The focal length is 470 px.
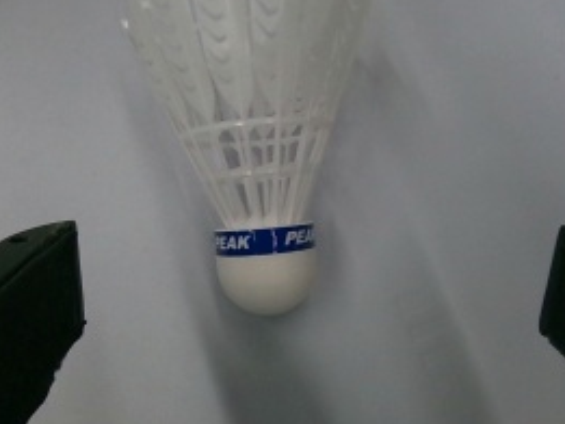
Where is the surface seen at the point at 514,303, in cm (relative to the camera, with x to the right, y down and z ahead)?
(6.3, 2.5, 13.2)

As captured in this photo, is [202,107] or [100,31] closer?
[202,107]

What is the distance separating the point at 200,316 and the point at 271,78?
0.227 feet

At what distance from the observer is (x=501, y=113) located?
0.477ft

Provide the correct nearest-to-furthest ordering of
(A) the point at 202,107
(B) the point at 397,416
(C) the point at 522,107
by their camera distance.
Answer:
(A) the point at 202,107
(B) the point at 397,416
(C) the point at 522,107

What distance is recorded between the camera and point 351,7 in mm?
111

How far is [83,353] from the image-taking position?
13.1 centimetres

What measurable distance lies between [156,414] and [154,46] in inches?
3.74

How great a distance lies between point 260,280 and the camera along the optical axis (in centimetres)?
11.4

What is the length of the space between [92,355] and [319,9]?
0.356ft

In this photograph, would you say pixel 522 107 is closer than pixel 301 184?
No

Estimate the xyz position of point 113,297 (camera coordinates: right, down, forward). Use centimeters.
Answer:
(-4.9, 2.5, 13.5)

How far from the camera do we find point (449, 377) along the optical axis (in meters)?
0.127

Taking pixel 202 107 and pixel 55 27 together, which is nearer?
pixel 202 107

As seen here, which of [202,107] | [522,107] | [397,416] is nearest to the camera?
[202,107]

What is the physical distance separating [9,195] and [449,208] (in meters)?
0.134

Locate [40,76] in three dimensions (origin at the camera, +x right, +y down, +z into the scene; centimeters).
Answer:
(-8.2, -4.6, 15.3)

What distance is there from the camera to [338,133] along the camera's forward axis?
5.74 inches

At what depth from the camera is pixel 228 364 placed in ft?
0.424

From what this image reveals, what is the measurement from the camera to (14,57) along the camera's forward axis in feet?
0.510

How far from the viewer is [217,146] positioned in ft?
0.356

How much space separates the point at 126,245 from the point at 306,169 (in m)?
0.061

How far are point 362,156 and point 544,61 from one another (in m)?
0.066
